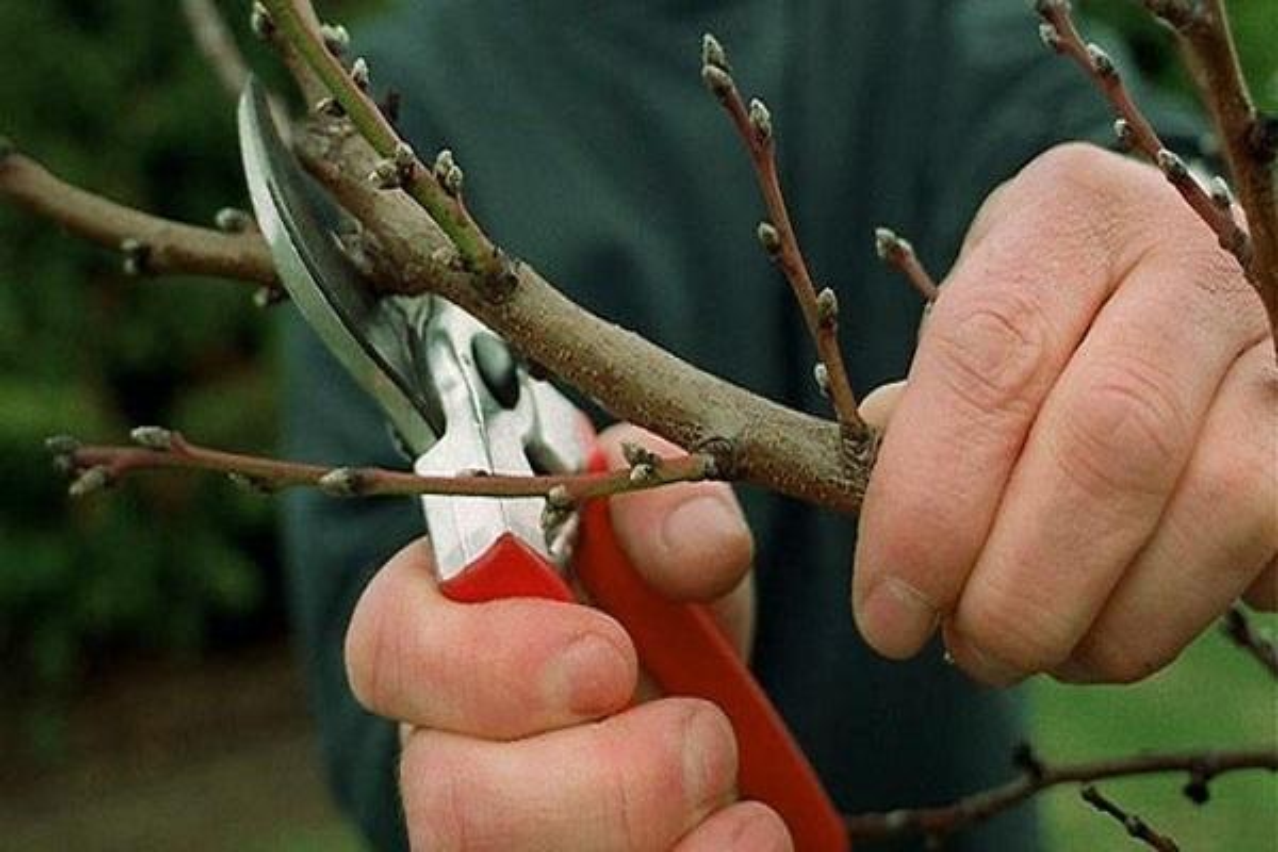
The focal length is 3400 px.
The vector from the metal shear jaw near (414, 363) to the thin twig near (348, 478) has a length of 8 centimetres.
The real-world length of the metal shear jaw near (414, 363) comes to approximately 9 centimetres.
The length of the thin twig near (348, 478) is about 9 centimetres.
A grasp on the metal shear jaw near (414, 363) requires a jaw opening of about 2 centimetres.
